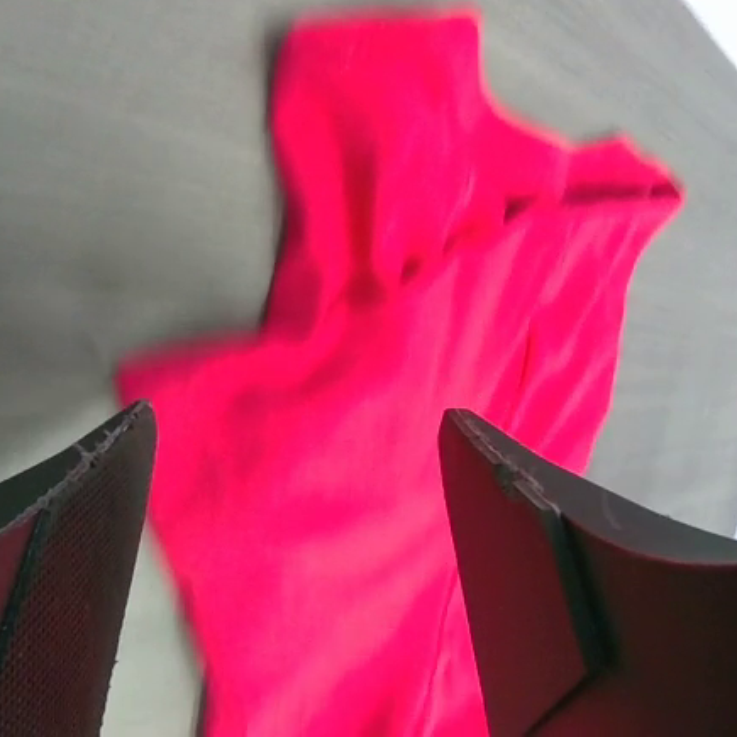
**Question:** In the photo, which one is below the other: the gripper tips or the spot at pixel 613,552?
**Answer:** the spot at pixel 613,552

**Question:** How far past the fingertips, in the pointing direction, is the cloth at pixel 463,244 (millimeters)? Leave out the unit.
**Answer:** 86

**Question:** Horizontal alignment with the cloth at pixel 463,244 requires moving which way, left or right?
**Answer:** right

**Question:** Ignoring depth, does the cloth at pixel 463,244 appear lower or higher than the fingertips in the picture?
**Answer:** higher

